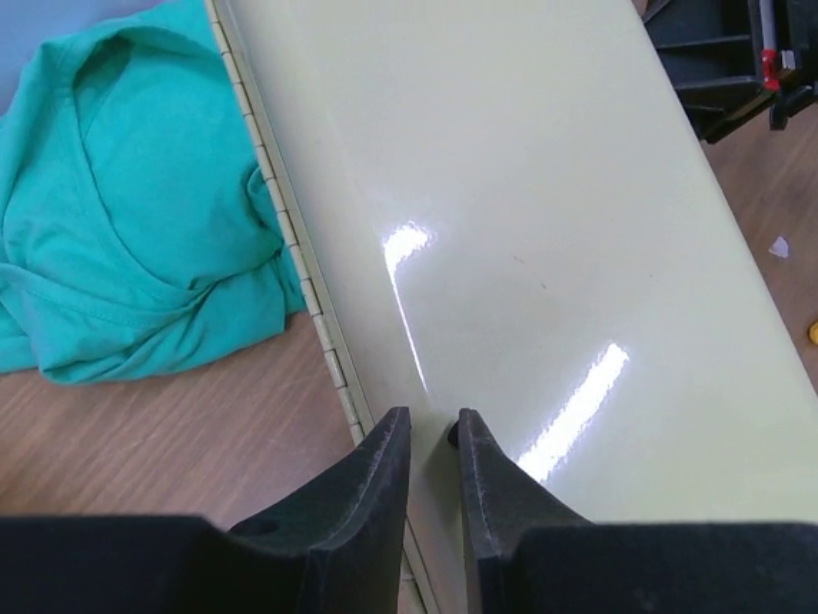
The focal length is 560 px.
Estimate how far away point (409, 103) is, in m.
0.17
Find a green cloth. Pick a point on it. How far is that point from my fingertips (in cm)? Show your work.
Where the fingertips would meet: at (434, 421), depth ≈ 14.9 cm
Green cloth: at (145, 264), depth ≈ 29.6 cm
Forward = object depth - fingertip depth = 29.6 - 14.9 = 14.7 cm
Right of the fingertips ≈ -16.1 cm
Down from the fingertips ≈ -6.5 cm
Total distance = sqrt(forward^2 + right^2 + down^2) = sqrt(14.7^2 + (-16.1)^2 + (-6.5)^2) = 22.7 cm
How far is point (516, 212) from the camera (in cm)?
17.6
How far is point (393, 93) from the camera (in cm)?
17.4
